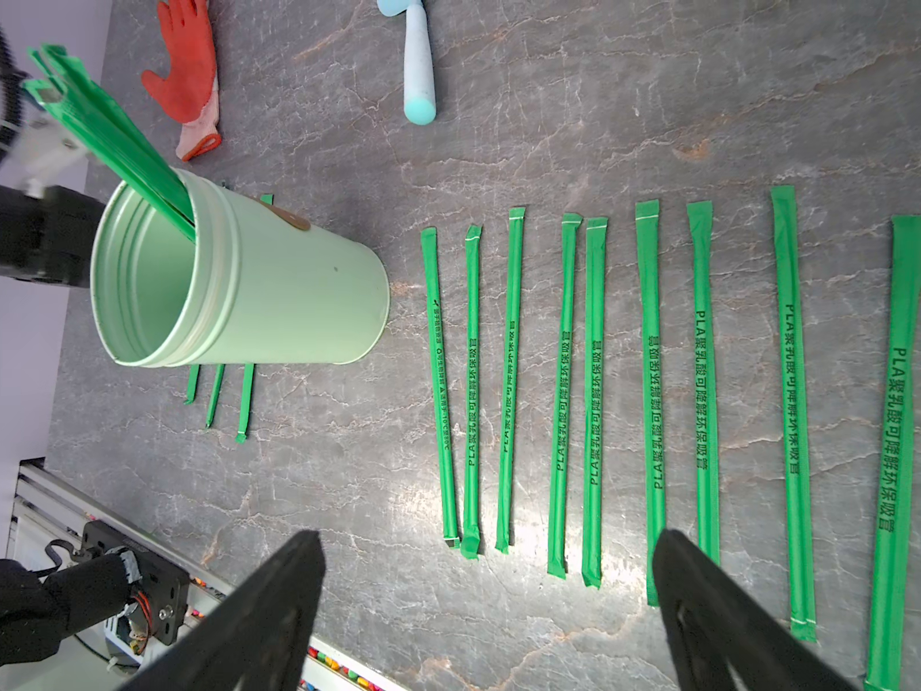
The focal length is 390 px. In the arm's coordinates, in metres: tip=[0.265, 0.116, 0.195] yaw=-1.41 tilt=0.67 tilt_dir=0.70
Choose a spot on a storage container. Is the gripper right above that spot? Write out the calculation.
Storage container: pixel (288, 298)
Spot straight below the gripper: (586, 443)
Gap right in the picture ≈ -0.170 m
Gap up in the picture ≈ 0.085 m
Picture right, in the arm's axes = (cos(yaw), sin(yaw)) = (cos(-1.41), sin(-1.41)) = (0.160, -0.987)
Picture up, in the arm's axes = (-sin(yaw), cos(yaw)) = (0.987, 0.160)
Move = gap right × picture right + gap up × picture up = -0.170 × (0.160, -0.987) + 0.085 × (0.987, 0.160) = (0.057, 0.181) m
New position = tip + move = (0.265, 0.116) + (0.057, 0.181) = (0.322, 0.297) m
Length of the move = √(0.057² + 0.181²) = 0.190 m
Lined up (within 0.02 m)? 0.190 ≥ 0.02, so no
